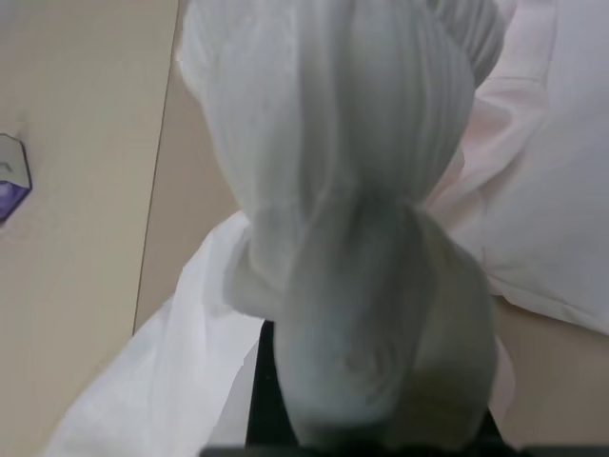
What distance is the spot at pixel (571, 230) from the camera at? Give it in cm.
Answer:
13.9 cm
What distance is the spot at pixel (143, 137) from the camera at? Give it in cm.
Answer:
30.0 cm
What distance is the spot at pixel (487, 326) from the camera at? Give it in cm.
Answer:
7.3 cm
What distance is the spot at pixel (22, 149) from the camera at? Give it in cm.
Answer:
40.9 cm
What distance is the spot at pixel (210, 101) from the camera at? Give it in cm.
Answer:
6.4 cm
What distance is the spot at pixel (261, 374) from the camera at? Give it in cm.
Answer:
7.1 cm
